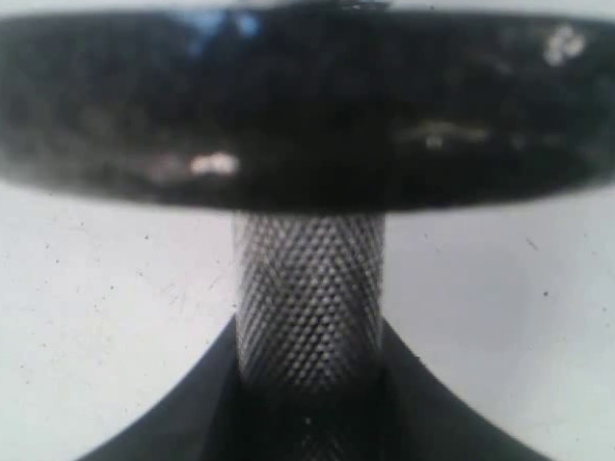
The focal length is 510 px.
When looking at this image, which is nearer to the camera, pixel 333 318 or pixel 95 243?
pixel 333 318

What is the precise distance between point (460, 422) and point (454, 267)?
0.327ft

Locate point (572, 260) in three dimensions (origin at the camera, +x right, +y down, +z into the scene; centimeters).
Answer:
(8.2, 0.9, 16.1)

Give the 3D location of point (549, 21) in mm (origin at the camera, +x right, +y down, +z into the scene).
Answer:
(76, -66, 161)

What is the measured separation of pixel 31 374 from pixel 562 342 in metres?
0.179

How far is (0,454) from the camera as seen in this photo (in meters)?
0.184

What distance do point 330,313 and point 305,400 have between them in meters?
0.015

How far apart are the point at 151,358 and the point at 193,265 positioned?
0.115 ft

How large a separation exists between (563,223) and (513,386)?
0.053 metres

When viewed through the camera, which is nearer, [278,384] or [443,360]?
[278,384]

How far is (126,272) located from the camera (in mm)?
179

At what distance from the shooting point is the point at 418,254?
0.167m

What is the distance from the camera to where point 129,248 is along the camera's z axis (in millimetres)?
179

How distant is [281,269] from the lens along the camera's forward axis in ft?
0.259

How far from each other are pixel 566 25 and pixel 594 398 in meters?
0.116

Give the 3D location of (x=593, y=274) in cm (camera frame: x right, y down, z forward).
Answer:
(8.8, 1.3, 16.1)

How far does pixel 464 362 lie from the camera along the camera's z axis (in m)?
0.166

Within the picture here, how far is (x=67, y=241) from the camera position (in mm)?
183

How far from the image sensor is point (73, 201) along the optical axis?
18.3cm

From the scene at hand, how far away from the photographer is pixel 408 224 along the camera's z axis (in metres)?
0.167

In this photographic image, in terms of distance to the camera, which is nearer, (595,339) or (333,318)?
(333,318)
